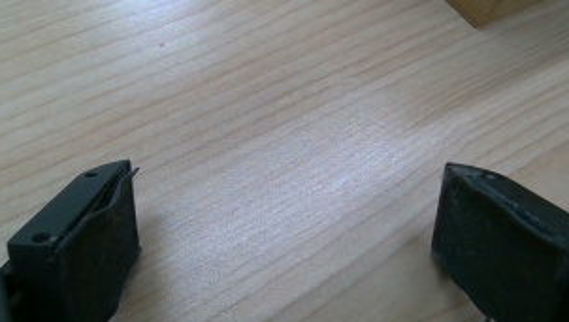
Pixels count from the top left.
pixel (317,191) camera depth	12 centimeters
pixel (483,64) observed depth	15 centimeters
pixel (421,19) depth	15 centimeters
